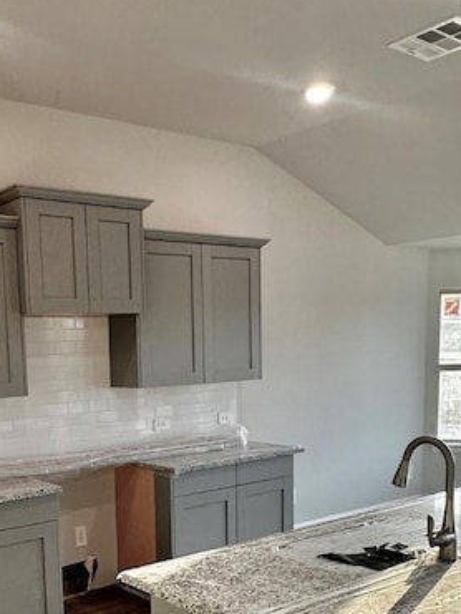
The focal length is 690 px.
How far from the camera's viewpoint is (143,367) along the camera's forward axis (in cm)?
434

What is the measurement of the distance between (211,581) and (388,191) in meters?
4.33

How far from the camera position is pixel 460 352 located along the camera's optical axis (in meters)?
7.07

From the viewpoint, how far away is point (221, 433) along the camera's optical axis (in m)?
5.05

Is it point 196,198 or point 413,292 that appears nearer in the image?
point 196,198

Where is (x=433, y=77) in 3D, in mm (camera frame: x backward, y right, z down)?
(-4360, 1088, -1210)

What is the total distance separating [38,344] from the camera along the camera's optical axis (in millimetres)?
4146

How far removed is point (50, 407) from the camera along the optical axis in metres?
4.16

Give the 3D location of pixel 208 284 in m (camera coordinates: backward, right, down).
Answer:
(-4.73, -0.16, -0.12)

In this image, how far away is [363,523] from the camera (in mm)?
2674

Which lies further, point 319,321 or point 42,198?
point 319,321

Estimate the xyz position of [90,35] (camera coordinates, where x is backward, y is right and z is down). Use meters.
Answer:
(-3.49, -0.67, -1.22)

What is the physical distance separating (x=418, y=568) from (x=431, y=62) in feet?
9.53

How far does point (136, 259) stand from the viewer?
4235 mm

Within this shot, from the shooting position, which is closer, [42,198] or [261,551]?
[261,551]

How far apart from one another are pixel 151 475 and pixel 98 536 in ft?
2.08

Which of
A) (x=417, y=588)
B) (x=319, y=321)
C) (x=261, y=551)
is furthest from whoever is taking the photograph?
(x=319, y=321)

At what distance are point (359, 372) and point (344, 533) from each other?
386cm

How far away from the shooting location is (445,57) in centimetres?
409

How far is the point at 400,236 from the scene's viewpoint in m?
6.35

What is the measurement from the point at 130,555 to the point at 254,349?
5.52 ft

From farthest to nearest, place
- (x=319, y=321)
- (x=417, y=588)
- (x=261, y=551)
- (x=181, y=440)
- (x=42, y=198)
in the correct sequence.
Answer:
(x=319, y=321) → (x=181, y=440) → (x=42, y=198) → (x=261, y=551) → (x=417, y=588)

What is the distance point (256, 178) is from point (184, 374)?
178 cm
